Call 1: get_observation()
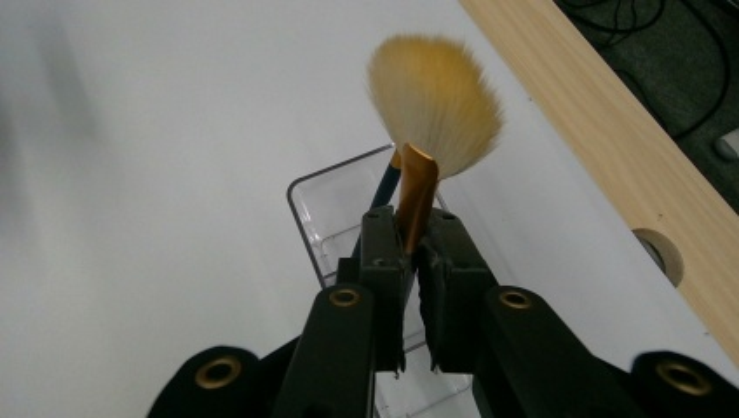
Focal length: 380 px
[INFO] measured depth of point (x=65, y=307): 24.7 centimeters
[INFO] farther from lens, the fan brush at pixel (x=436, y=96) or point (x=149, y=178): point (x=149, y=178)
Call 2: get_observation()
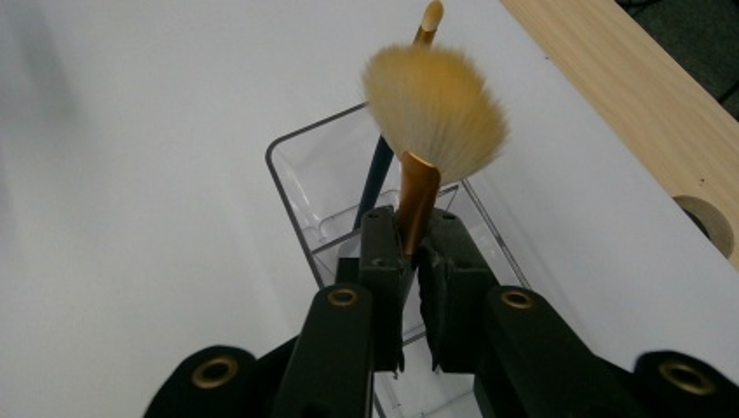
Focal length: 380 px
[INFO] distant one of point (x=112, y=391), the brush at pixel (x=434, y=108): point (x=112, y=391)
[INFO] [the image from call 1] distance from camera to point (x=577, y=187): 28.4 centimeters
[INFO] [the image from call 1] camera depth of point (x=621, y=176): 31.5 centimeters
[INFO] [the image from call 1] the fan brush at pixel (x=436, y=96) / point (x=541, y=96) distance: 29.9 centimeters
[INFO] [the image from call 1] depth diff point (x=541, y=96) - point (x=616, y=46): -104.4 centimeters
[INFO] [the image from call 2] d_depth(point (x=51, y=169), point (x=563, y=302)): 3.8 centimeters
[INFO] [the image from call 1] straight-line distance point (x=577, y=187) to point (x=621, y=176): 6.4 centimeters
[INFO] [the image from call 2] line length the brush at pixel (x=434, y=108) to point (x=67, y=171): 28.1 centimeters
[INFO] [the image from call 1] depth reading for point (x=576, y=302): 25.5 centimeters
